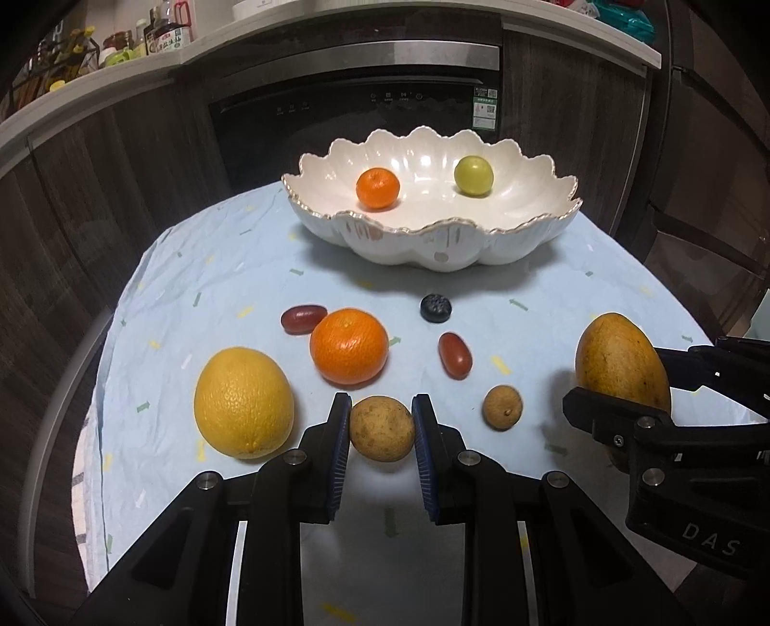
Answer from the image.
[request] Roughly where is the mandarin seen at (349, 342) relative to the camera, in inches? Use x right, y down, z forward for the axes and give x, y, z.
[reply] [-0.7, 0.3, 6.2]
